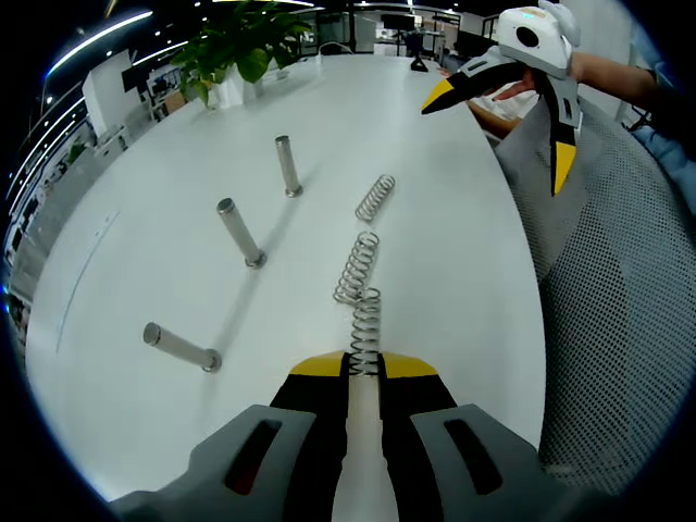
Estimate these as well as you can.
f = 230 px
Input: From the camera, how far is pixel (422,212)? Tell me briefly.
Output: That's 19.6 cm.
Input: Which has more distance from the camera: the spring @ (368,321) or pixel (529,259)? Tell me briefly.
Output: That would be pixel (529,259).
Input: Identify the one closer to the camera: pixel (243,400) or pixel (226,266). Tell me briefly.
Output: That would be pixel (243,400).
Input: Any idea how far pixel (194,362) is from pixel (422,212)? Tell me briefly.
Output: They're about 20.9 cm apart.
Input: depth of pixel (454,282)
Tell me briefly.
Output: It's about 15.5 cm away.
Input: Need depth of pixel (194,362) from the camera. Tell me briefly.
Output: 10.2 cm, roughly.
